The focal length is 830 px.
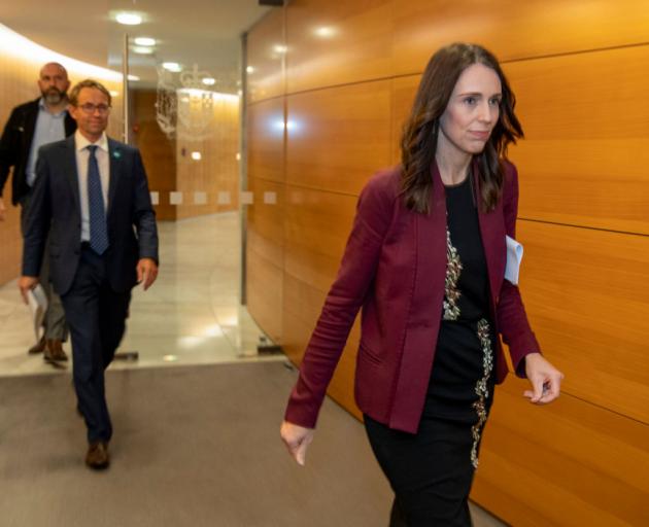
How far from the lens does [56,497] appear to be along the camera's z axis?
3643mm

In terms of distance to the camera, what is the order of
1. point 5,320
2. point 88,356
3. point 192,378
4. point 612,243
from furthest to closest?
point 5,320 > point 192,378 > point 88,356 > point 612,243

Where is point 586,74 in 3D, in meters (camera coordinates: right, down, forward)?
(0.89, -0.64, 2.84)

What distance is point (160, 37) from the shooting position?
5.57 m

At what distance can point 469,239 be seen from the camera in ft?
6.50

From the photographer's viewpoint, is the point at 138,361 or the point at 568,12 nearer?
the point at 568,12

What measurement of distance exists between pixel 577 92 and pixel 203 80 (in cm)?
337

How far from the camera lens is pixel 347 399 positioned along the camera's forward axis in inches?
193

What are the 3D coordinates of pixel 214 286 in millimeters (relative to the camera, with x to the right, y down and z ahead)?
(-811, 171, 6160)

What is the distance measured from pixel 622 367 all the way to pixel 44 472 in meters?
2.65

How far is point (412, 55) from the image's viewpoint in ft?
13.1

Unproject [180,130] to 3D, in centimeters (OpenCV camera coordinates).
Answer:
(-99, -92, 575)

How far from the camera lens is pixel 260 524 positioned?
11.2ft

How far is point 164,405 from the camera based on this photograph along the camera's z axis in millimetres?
4977

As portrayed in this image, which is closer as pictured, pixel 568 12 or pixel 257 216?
pixel 568 12

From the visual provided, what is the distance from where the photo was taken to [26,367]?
18.7 feet

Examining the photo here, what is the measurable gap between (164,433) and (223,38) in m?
2.81

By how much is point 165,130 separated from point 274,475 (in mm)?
2735

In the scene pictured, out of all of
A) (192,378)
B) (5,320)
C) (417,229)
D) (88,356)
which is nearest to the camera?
(417,229)

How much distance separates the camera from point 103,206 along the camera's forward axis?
3.95 meters

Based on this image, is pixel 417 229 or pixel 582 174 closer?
pixel 417 229

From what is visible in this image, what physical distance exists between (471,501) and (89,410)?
1833 mm

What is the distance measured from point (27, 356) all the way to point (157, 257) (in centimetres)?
236
